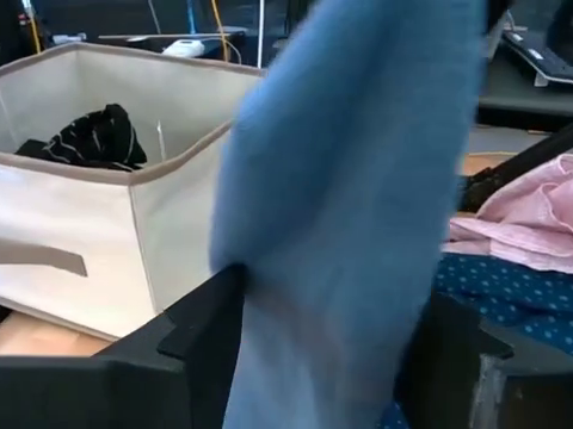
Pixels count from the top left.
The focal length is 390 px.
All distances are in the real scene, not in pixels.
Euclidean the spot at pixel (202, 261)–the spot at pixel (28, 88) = 0.325 m.
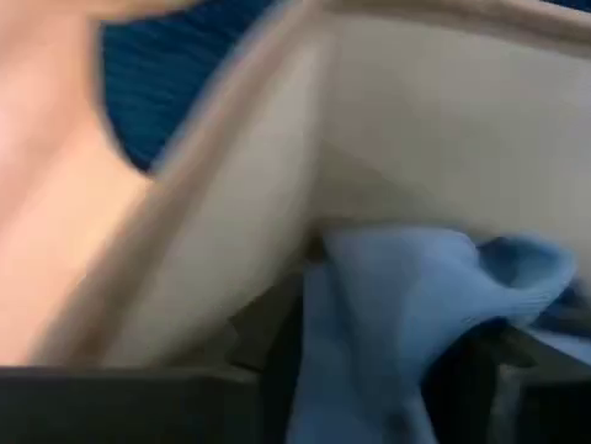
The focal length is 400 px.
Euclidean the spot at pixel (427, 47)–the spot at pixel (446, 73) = 0.009 m.
